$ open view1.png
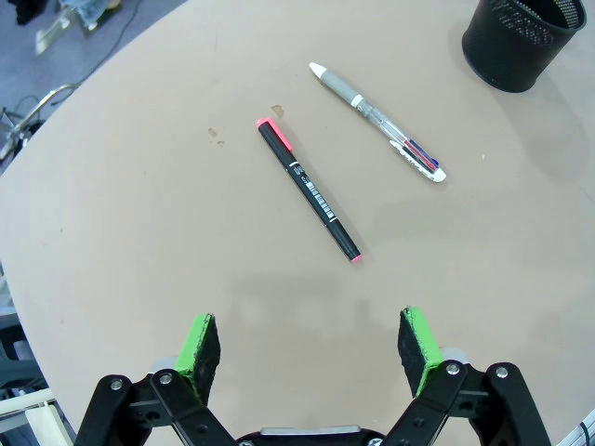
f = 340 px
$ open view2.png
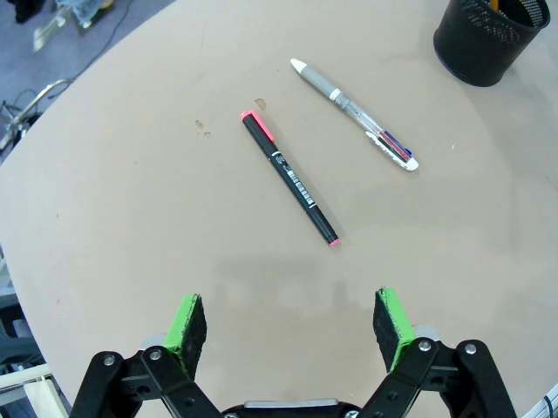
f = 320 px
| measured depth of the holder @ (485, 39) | 179 millimeters |
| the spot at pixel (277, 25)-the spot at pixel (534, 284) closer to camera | the spot at pixel (534, 284) |
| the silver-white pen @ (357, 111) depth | 245 millimeters |
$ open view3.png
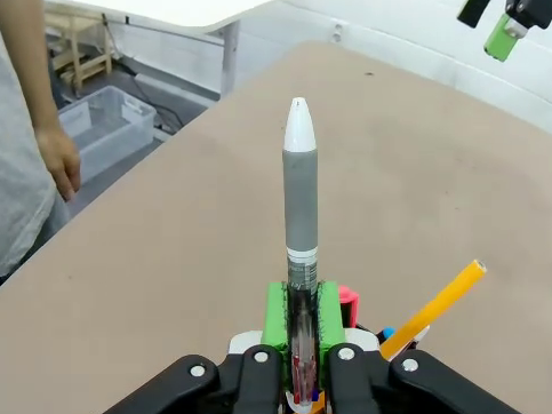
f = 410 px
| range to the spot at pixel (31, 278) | 297 millimeters |
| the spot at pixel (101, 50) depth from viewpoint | 2116 millimeters |
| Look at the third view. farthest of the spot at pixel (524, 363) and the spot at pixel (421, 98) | the spot at pixel (421, 98) |
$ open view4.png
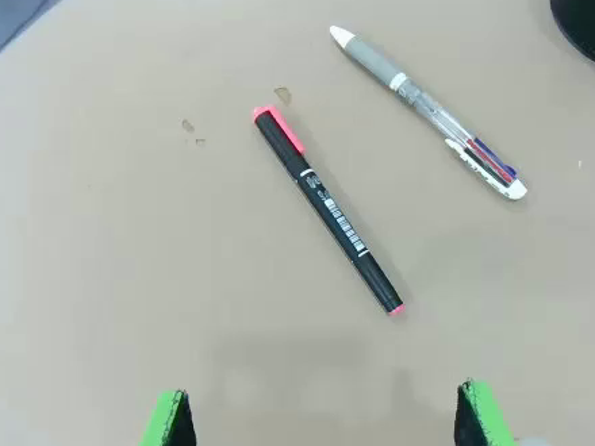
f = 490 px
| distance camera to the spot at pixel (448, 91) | 258 millimeters |
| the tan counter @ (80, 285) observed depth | 271 millimeters |
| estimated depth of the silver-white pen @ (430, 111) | 251 millimeters |
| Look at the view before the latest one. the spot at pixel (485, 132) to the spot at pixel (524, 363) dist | 369 millimeters |
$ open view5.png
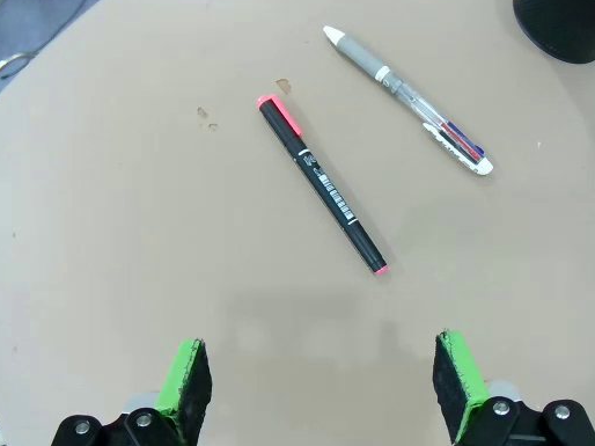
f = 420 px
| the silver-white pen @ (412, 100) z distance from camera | 245 millimeters |
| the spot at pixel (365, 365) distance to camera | 234 millimeters |
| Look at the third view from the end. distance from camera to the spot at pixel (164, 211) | 371 millimeters |
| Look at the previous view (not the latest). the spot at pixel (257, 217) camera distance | 261 millimeters |
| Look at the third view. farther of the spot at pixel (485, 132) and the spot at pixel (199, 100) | the spot at pixel (199, 100) |
